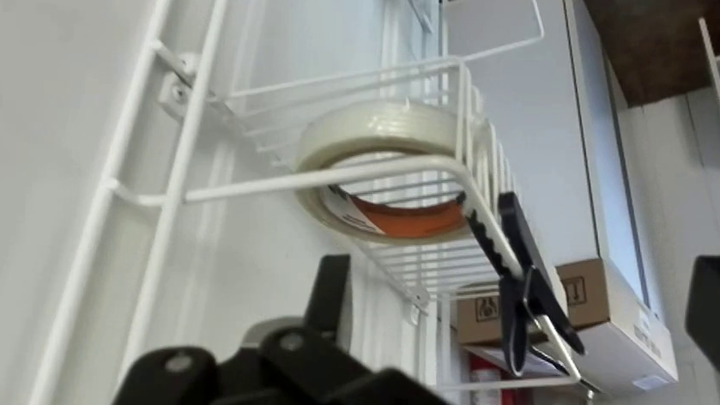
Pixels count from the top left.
(1) Is the point at (637, 320) farther from the camera than the point @ (523, 291), or is it the other way around?
Solution: the point at (637, 320)
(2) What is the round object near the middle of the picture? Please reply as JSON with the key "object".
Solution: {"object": "roll of tape"}
(3) whats closer to the camera the point at (641, 112) or the point at (470, 155)
Solution: the point at (470, 155)
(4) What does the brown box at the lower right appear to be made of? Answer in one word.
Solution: Cardboard
(5) Next: the tape roll @ (384, 129) or the point at (517, 127), which is closer to the camera?
Solution: the tape roll @ (384, 129)
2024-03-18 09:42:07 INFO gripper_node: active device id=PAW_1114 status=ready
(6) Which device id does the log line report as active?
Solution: The active device id is PAW_1114.
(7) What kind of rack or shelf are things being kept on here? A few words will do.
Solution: A white wire rack
(8) Compare the depth of the point at (73, 136) and the point at (171, 74). Which is farther?
Solution: the point at (171, 74)
